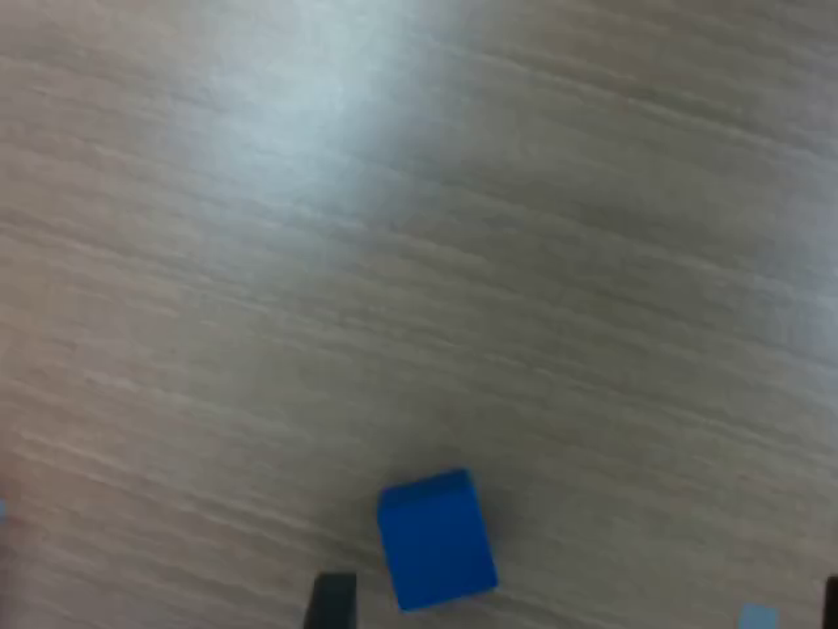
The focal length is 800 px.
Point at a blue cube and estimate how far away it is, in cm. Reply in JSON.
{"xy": [435, 537], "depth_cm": 19.7}
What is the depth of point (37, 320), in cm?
22.4
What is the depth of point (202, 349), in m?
0.224
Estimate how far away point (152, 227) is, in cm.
22.4
